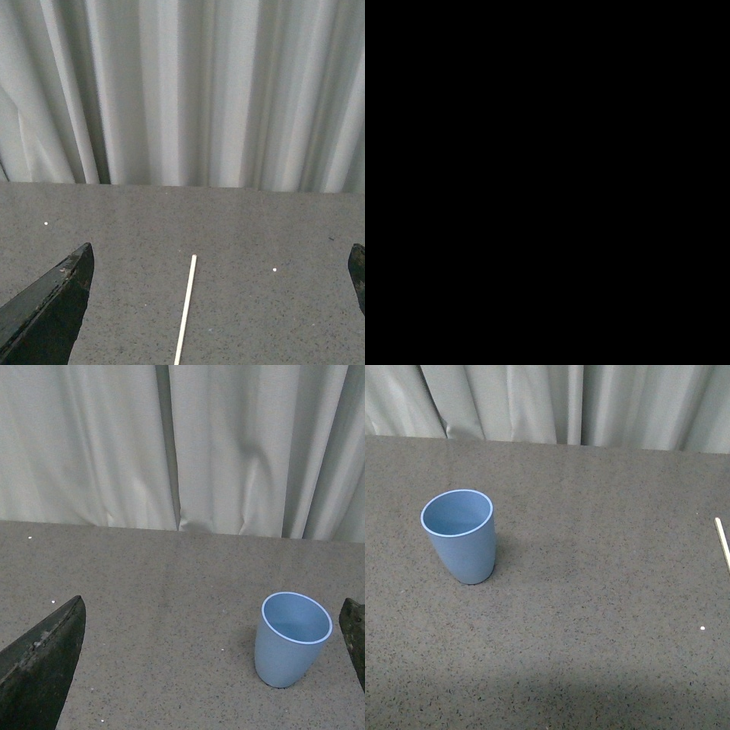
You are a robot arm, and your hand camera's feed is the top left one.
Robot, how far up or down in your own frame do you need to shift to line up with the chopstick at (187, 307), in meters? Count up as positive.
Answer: -0.284
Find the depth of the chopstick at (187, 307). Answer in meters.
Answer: 0.416
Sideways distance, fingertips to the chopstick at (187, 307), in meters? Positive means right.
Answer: -0.012
